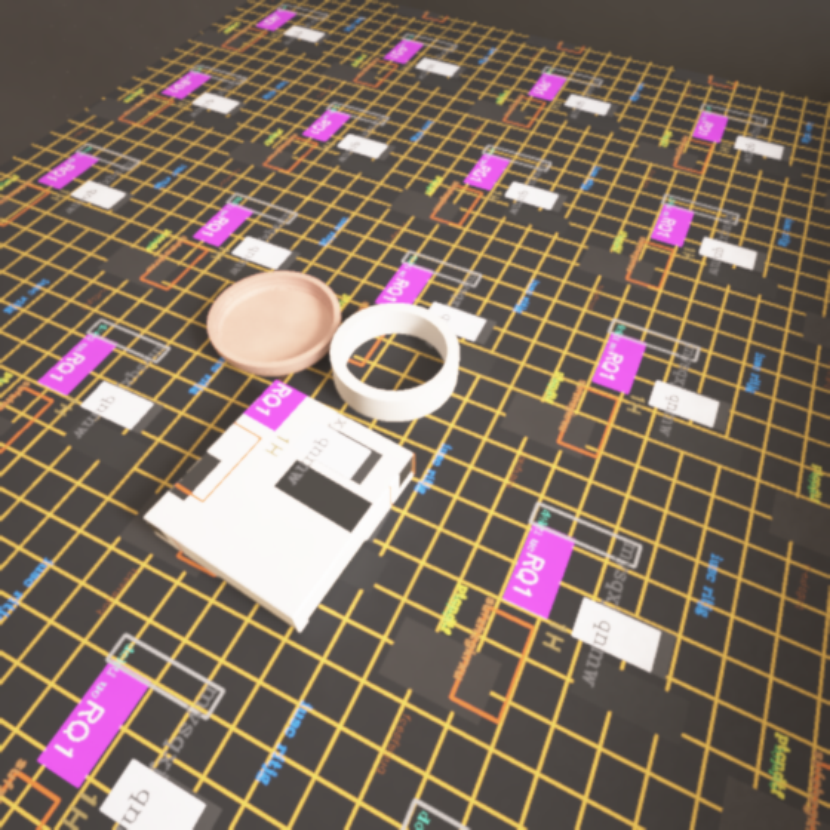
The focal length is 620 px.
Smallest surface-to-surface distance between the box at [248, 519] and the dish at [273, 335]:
1.9 centimeters
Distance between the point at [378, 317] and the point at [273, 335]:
8.2 centimeters
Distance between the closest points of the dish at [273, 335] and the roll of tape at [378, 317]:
0.4 centimeters
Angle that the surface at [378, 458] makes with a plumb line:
90 degrees
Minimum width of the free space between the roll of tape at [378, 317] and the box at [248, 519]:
2.2 centimeters
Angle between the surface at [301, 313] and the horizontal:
0 degrees
